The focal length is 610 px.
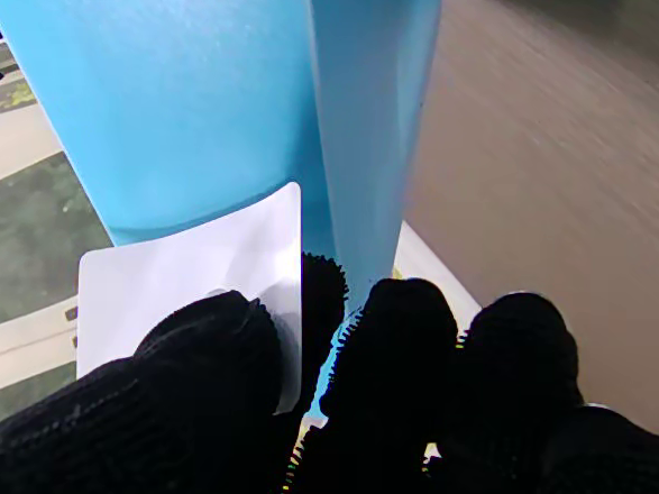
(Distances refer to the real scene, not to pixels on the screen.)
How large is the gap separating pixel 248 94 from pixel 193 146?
0.058ft

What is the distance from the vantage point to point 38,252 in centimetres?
53.5

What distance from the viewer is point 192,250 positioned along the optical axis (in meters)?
0.129

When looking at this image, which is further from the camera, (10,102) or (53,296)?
(10,102)

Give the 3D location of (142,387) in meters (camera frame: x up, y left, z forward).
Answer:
(-0.018, 0.024, 0.074)

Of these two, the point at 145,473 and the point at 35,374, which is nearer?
the point at 145,473

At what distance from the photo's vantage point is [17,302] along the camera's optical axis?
497mm

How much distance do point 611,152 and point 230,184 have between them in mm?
220

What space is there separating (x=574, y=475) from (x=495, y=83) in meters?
0.300

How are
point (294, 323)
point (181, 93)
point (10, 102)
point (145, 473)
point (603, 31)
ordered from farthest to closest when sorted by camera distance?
point (10, 102) → point (603, 31) → point (181, 93) → point (294, 323) → point (145, 473)

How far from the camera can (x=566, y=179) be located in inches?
13.26

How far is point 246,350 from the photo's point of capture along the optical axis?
0.304ft

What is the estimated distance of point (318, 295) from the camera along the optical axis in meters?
0.115

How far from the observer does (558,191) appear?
34.9cm

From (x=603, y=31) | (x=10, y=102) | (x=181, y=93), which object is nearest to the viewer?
(x=181, y=93)

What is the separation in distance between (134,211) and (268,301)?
5.6cm

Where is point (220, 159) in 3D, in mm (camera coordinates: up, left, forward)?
(19, 25, 138)

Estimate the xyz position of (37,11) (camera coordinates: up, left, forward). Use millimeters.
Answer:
(45, 56, 117)

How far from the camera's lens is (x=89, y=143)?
135 millimetres

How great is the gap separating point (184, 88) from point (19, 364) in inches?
16.27

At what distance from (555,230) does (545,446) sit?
0.288 metres

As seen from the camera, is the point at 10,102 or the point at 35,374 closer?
the point at 35,374

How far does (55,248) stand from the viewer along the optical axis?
539 millimetres
